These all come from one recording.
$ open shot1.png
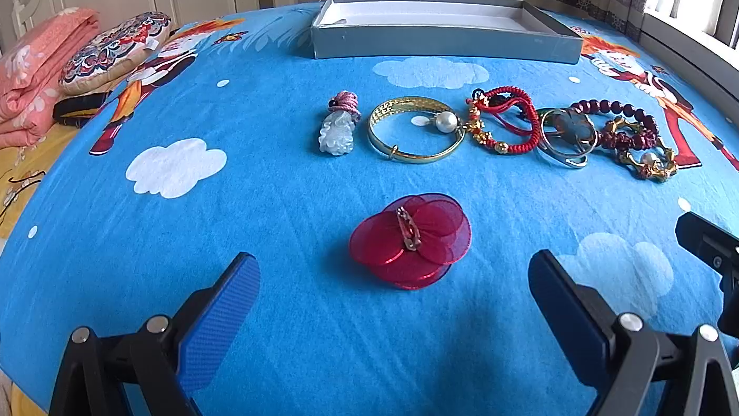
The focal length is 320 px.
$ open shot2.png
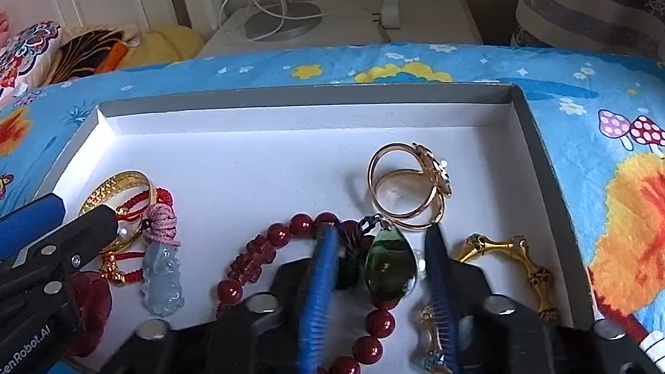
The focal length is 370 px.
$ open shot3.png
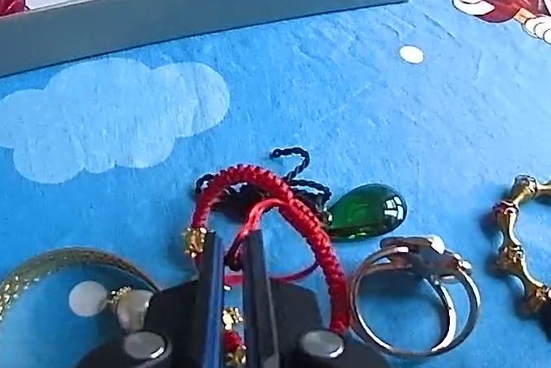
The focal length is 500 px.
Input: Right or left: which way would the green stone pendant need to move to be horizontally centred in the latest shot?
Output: left
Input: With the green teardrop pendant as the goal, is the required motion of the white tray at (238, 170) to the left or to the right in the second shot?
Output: right
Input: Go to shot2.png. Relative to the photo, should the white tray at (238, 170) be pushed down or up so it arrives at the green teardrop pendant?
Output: down
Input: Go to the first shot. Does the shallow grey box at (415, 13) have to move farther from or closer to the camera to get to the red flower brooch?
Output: closer
